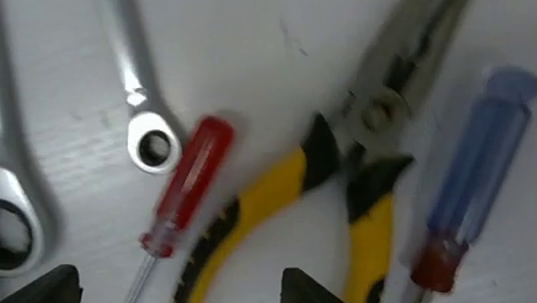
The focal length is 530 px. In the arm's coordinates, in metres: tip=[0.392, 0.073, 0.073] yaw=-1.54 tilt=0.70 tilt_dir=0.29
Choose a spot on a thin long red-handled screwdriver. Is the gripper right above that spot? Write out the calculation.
Thin long red-handled screwdriver: at (208, 146)
Spot straight below the gripper: (205, 246)
Error right in the image ≈ 0.001 m
Error up in the image ≈ 0.035 m
Image right, in the arm's axes = (cos(yaw), sin(yaw)) = (cos(-1.54), sin(-1.54)) = (0.031, -1.000)
Image up, in the arm's axes = (-sin(yaw), cos(yaw)) = (1.000, 0.031)
Move = error right × image right + error up × image up = 0.001 × (0.031, -1.000) + 0.035 × (1.000, 0.031) = (0.035, 0.000) m
Target = tip + move = (0.392, 0.073) + (0.035, 0.000) = (0.427, 0.073) m
Distance to move = √(0.035² + 0.000²) = 0.035 m
Lined up (within 0.02 m)? 0.035 ≥ 0.02, so no
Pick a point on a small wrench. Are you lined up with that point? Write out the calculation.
Small wrench: at (152, 128)
Spot straight below the gripper: (205, 246)
Error right in the image ≈ -0.021 m
Error up in the image ≈ 0.041 m
Image right, in the arm's axes = (cos(yaw), sin(yaw)) = (cos(-1.54), sin(-1.54)) = (0.031, -1.000)
Image up, in the arm's axes = (-sin(yaw), cos(yaw)) = (1.000, 0.031)
Move = error right × image right + error up × image up = -0.021 × (0.031, -1.000) + 0.041 × (1.000, 0.031) = (0.040, 0.022) m
Target = tip + move = (0.392, 0.073) + (0.040, 0.022) = (0.432, 0.095) m
Distance to move = √(0.040² + 0.022²) = 0.046 m
Lined up (within 0.02 m)? 0.046 ≥ 0.02, so no
